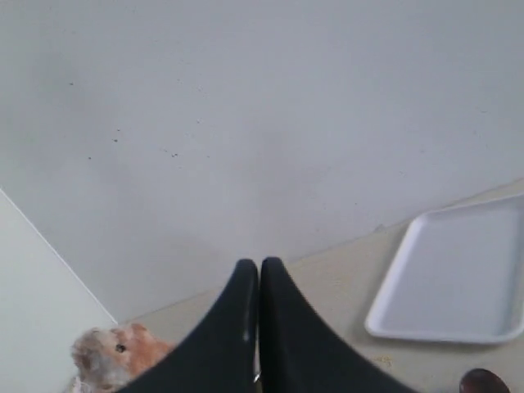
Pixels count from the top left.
(1) In the wrist image, what vertical offset does the spoon have from the end effector's pointing axis? (Unit: cm) Tell me briefly.
Solution: A correction of 23.9 cm down.
(2) what's the forward distance to the spoon from the fingertips along the gripper's axis
(Unit: cm) Tell me briefly.
Solution: That'd be 18.9 cm.
(3) is the spoon left of the jaws
Solution: No.
